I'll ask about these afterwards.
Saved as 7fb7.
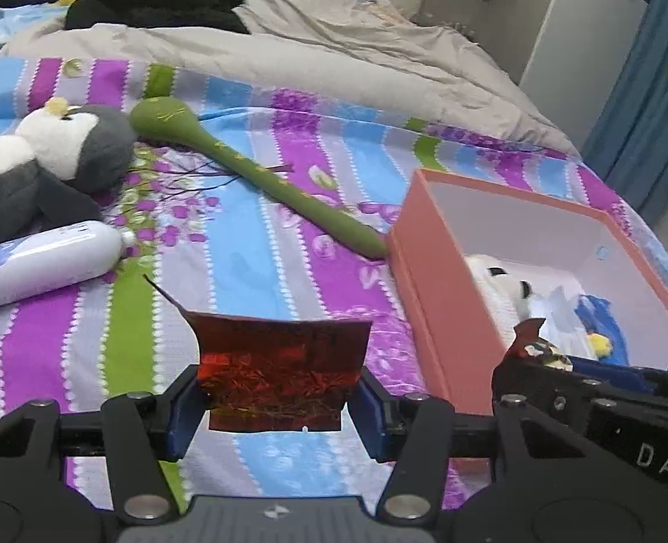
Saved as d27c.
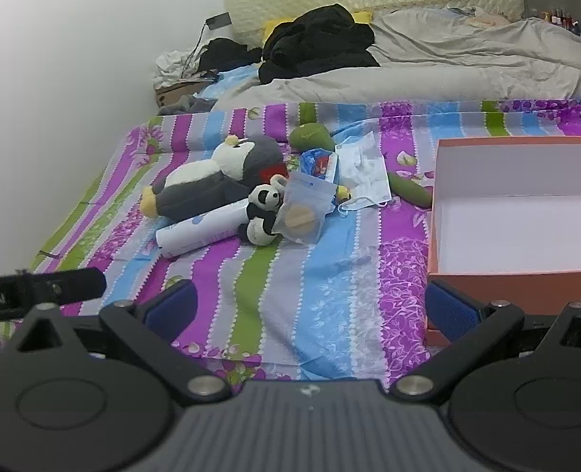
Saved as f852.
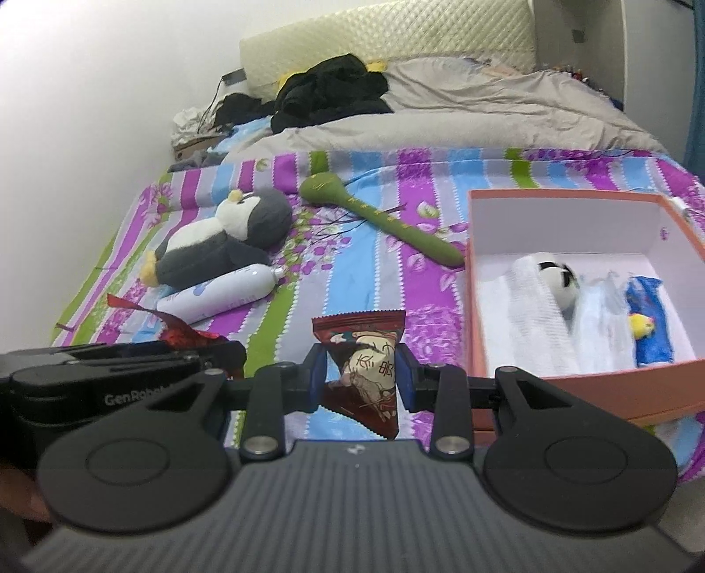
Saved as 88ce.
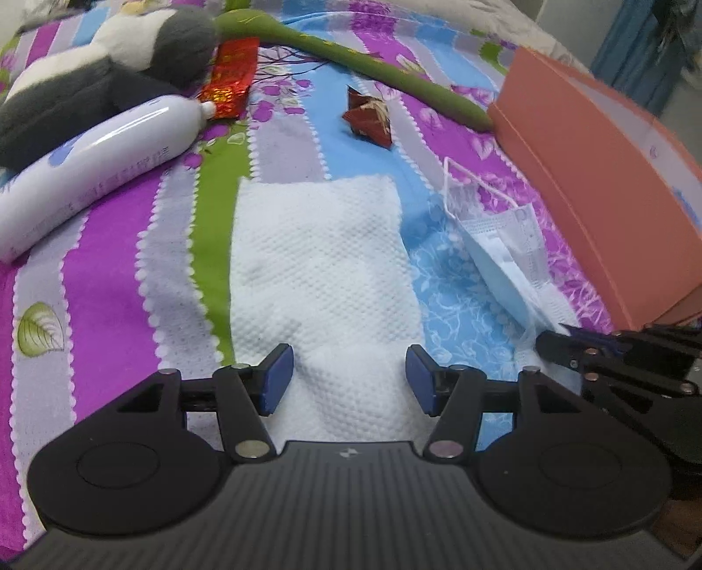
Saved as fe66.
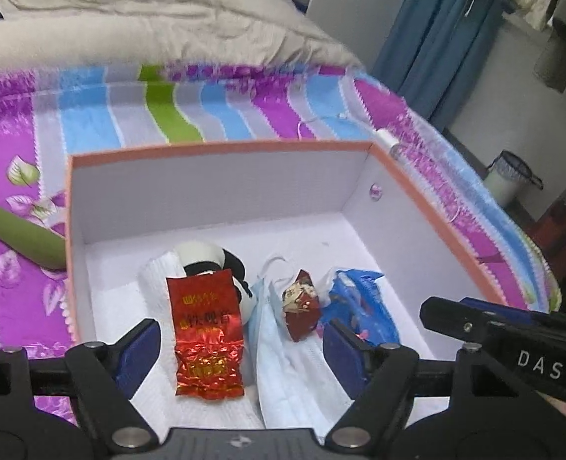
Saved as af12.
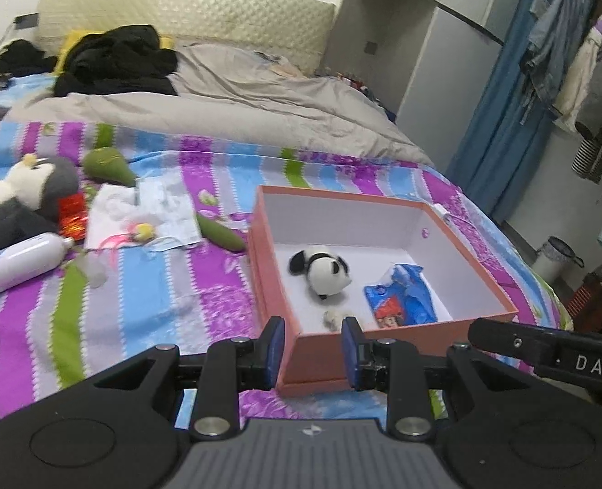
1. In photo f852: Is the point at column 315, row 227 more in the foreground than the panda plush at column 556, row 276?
no
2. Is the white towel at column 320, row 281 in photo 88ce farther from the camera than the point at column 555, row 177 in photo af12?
no
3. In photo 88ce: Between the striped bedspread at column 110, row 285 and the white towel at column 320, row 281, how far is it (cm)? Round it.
13 centimeters
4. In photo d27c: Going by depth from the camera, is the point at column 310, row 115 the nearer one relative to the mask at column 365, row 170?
no
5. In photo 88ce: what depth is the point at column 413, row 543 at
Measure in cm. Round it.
4 centimeters
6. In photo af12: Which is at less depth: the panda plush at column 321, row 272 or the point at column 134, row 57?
the panda plush at column 321, row 272
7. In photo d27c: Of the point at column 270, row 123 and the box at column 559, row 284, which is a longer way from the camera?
the point at column 270, row 123
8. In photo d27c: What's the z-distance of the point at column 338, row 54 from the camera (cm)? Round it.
112 centimeters
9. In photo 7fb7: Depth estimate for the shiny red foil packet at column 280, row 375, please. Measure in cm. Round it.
14 centimeters
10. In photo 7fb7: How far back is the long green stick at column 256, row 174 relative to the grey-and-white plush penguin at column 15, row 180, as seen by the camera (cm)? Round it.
21 centimeters
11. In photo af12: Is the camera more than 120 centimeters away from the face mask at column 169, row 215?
no
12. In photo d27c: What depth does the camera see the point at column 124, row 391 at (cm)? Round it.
5 centimeters
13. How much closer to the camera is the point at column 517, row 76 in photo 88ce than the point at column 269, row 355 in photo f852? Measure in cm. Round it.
15 centimeters
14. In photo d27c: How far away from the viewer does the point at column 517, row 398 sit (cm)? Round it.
5 centimeters
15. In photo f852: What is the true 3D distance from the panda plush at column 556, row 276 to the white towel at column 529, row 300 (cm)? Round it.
5 centimeters
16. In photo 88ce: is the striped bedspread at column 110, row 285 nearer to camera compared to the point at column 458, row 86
yes
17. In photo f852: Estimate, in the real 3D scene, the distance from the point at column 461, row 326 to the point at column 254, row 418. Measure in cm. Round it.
36 centimeters
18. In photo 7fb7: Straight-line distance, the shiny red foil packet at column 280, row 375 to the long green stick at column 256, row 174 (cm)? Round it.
47 centimeters
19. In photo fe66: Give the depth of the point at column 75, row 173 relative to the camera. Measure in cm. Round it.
28 centimeters
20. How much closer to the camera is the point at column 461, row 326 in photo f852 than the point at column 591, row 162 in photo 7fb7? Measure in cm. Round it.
191 centimeters
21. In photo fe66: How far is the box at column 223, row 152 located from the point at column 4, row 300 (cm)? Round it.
26 centimeters
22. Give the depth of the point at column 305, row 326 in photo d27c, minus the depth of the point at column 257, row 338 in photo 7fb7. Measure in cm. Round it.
33 centimeters
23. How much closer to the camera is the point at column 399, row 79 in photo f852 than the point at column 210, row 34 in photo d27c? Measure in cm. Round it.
96 centimeters
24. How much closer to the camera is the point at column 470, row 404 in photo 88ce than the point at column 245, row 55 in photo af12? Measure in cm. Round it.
111 centimeters
